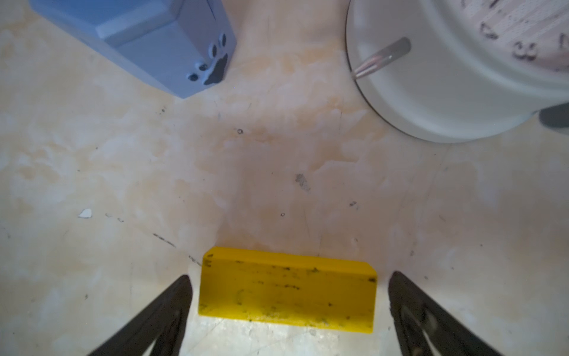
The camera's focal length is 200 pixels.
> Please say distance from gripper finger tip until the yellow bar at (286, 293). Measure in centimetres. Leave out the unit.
0.9
